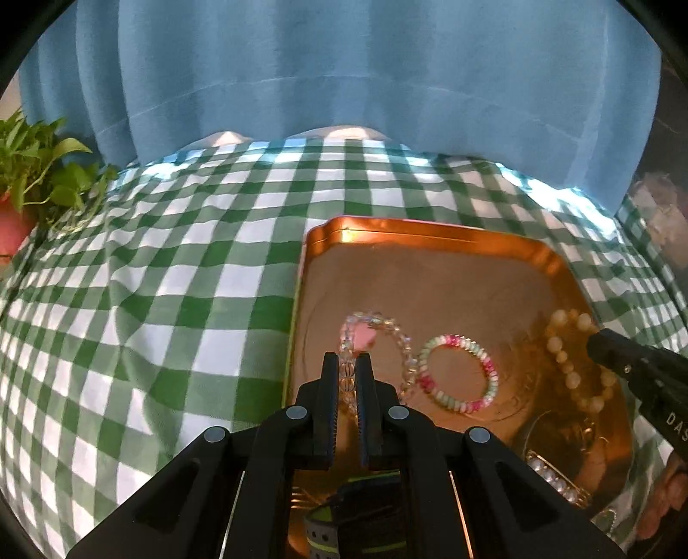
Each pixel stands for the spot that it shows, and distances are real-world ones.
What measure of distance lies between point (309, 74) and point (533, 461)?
0.451 m

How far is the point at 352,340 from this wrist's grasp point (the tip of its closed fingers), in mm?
30

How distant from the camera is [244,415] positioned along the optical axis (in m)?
0.125

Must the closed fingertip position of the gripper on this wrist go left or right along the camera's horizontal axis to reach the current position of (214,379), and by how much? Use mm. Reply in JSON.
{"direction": "left", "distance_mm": 77}

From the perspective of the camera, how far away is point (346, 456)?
4.68 inches

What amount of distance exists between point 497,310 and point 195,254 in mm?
252

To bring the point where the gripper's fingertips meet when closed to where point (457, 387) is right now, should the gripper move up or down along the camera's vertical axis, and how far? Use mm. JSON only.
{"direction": "down", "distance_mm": 24}

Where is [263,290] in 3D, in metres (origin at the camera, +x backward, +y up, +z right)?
(-0.179, 0.000, -0.057)

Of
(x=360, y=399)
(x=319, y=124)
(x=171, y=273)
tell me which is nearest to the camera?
(x=360, y=399)

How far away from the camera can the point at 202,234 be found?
218 millimetres

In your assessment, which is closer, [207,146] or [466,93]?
[466,93]

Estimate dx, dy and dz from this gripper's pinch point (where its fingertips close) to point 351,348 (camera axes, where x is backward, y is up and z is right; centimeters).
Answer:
(-2.6, 0.0, 0.4)

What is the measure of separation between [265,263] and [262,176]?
15.9 cm

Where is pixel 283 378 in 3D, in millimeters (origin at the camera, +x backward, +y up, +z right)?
(-140, -49, -35)

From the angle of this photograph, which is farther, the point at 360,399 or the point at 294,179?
the point at 294,179

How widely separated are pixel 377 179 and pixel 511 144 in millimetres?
206

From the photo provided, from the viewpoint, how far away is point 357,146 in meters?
0.358

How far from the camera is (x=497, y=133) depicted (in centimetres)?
26.7

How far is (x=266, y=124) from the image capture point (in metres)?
0.298

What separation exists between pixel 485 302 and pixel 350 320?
0.108 m

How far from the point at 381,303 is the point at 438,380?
0.215ft

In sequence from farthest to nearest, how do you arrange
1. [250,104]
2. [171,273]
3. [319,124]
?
[319,124], [250,104], [171,273]

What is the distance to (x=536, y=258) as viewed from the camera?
0.718 ft

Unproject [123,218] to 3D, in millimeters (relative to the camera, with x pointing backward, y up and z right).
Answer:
(-243, 94, -287)

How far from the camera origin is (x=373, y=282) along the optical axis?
194 millimetres

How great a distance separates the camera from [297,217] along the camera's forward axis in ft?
0.766

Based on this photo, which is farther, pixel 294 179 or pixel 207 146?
pixel 207 146
